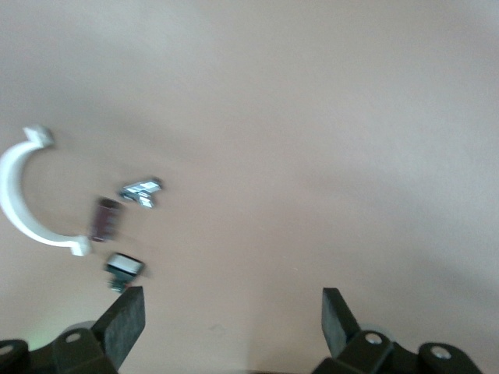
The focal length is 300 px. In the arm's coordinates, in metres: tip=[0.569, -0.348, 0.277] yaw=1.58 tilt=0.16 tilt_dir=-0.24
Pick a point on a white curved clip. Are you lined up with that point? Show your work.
White curved clip: pixel (14, 157)
Where the gripper would land: (252, 185)
Error right in the image ≈ -0.341 m
Error up in the image ≈ 0.049 m
Image right, in the arm's axes = (cos(yaw), sin(yaw)) = (cos(1.58), sin(1.58)) = (-0.009, 1.000)
Image up, in the arm's axes = (-sin(yaw), cos(yaw)) = (-1.000, -0.009)
Move = error right × image right + error up × image up = -0.341 × (-0.009, 1.000) + 0.049 × (-1.000, -0.009) = (-0.046, -0.341) m
Target = tip + move = (0.569, -0.348) + (-0.046, -0.341) = (0.523, -0.689) m
Distance to move = √((-0.046)² + (-0.341)²) = 0.344 m
Lined up (within 0.02 m)? 0.344 ≥ 0.02, so no
